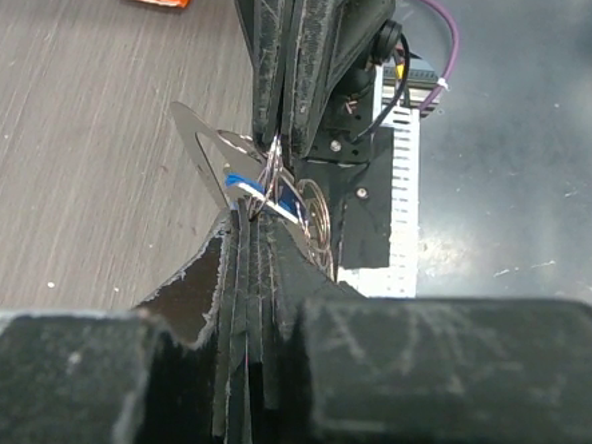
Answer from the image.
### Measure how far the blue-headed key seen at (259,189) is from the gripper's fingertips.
0.5 in

